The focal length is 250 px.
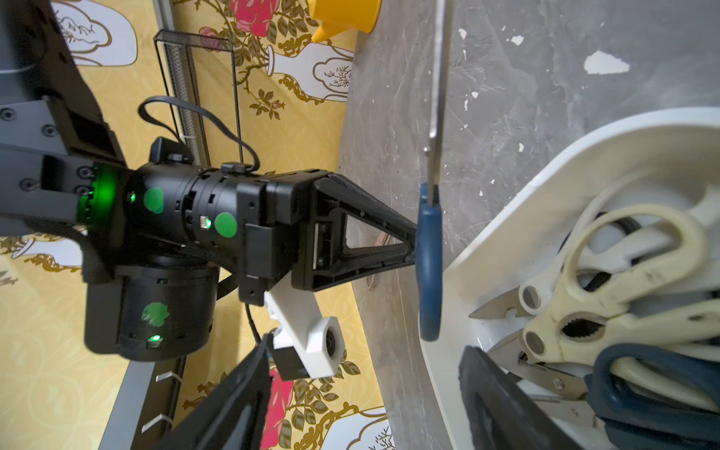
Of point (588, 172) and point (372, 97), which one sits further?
point (372, 97)

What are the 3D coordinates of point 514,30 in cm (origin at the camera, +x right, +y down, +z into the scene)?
(13.1, -15.2, 21.7)

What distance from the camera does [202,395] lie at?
19.39 inches

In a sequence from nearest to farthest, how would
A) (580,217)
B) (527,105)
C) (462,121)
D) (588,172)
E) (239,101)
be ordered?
(588,172)
(580,217)
(527,105)
(462,121)
(239,101)

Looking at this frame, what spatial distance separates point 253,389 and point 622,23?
0.260 m

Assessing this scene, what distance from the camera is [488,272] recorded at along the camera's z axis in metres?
0.219

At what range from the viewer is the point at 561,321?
15.8 cm

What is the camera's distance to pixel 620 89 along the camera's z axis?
0.153 metres

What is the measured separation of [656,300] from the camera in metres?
0.120

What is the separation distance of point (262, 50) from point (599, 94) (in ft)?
2.249

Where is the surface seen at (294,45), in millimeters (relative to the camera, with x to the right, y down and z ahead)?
(-171, -410, 638)

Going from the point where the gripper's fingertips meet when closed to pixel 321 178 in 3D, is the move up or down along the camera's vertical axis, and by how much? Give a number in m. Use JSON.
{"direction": "up", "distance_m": 0.071}

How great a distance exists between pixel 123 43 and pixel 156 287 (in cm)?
67.7

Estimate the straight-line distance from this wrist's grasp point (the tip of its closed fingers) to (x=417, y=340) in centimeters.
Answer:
32.1

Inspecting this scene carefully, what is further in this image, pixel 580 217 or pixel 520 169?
pixel 520 169

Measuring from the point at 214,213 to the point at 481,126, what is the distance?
0.247m

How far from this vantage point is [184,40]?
0.522 meters

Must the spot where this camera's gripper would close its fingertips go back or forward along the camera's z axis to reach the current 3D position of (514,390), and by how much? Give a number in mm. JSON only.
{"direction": "back", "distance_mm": 25}

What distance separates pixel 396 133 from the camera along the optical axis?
1.376ft

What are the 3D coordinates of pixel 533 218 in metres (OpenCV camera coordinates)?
(0.109, 0.000, 0.161)

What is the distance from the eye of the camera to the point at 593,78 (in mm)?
165

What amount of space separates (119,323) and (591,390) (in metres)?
0.270

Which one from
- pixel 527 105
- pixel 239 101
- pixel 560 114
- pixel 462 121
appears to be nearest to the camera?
pixel 560 114

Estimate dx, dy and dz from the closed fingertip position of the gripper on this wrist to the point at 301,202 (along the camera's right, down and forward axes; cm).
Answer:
(-3.0, -5.8, 3.0)

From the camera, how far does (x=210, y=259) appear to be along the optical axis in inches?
6.36

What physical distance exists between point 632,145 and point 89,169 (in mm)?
267
